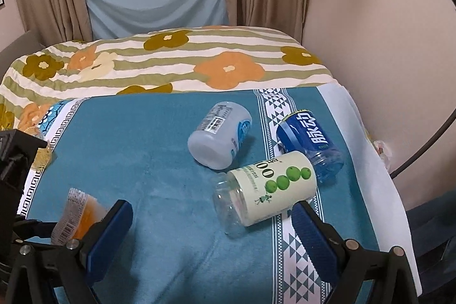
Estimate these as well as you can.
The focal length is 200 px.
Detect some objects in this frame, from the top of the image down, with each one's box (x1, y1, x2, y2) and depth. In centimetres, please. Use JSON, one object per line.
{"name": "translucent white bottle", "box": [188, 101, 252, 170], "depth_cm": 21.8}
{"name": "blue plastic bottle", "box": [276, 110, 344, 183], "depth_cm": 21.9}

